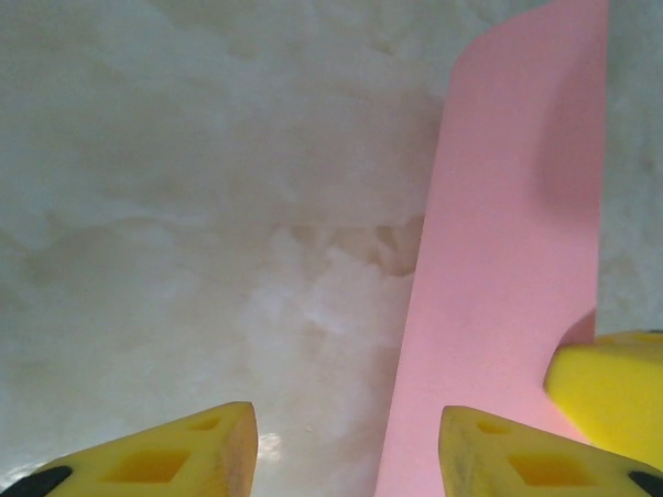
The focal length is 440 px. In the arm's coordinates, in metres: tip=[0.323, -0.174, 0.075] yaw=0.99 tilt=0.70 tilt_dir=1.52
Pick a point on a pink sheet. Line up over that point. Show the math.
Pink sheet: pixel (504, 287)
Going straight down, the gripper lands at: (238, 352)
Offset right in the picture ≈ 0.064 m
Offset up in the picture ≈ 0.024 m
Picture right, in the arm's axes = (cos(yaw), sin(yaw)) = (cos(0.99), sin(0.99)) = (0.549, 0.836)
Picture up, in the arm's axes = (-sin(yaw), cos(yaw)) = (-0.836, 0.549)
Move = offset right · picture right + offset up · picture up = 0.064 · (0.549, 0.836) + 0.024 · (-0.836, 0.549) = (0.015, 0.067) m
Goal = tip + move = (0.323, -0.174) + (0.015, 0.067) = (0.338, -0.107) m
Length of the move = √(0.015² + 0.067²) = 0.069 m
Lined up already (within 0.02 m)? 0.069 ≥ 0.02, so no
